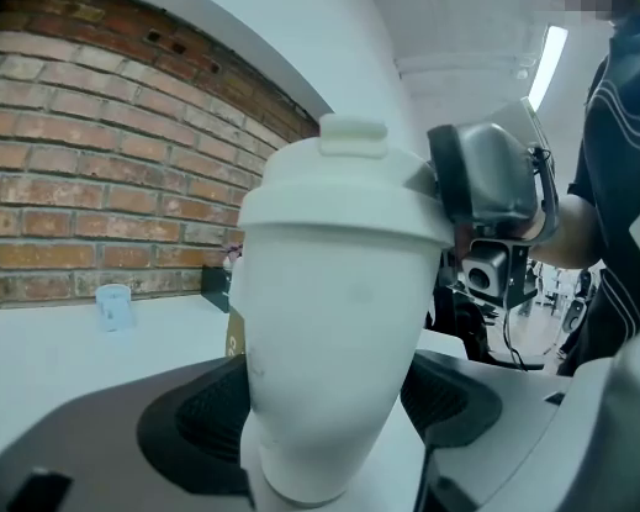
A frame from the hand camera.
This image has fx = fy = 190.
- estimated depth of the white bottle located at <340, 310> (cm): 4.6
- spatial distance the point at <201, 205> to the point at <246, 406> (cm): 47.7
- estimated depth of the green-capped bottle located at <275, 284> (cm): Not in this picture
- distant one of the point at <445, 116>, the point at <210, 236>: point at <445, 116>
